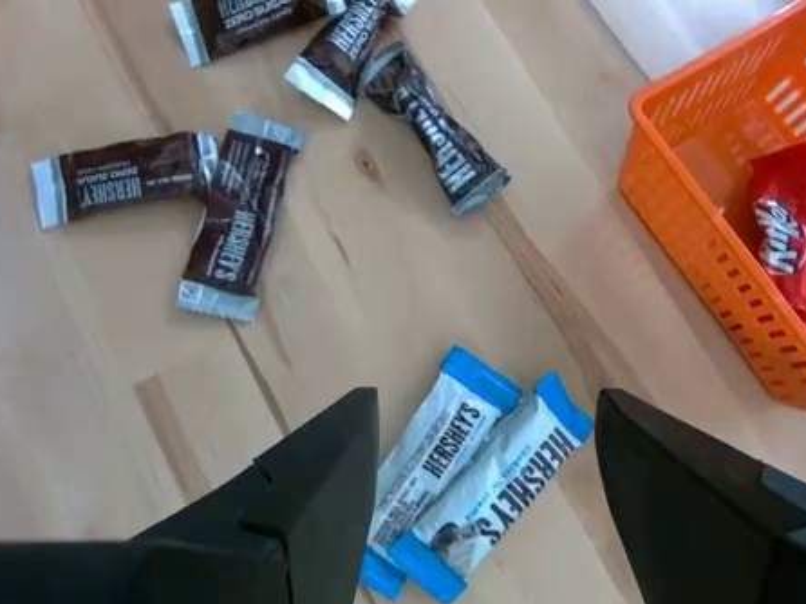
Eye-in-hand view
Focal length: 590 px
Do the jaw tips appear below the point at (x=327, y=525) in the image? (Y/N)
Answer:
N.
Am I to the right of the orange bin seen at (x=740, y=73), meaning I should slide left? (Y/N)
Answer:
N
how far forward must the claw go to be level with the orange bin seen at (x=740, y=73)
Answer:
Roughly 0.176 m.
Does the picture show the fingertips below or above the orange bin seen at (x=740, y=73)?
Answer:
Below.
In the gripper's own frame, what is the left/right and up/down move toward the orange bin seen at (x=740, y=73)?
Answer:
0.115 m to the right, 0.069 m up.
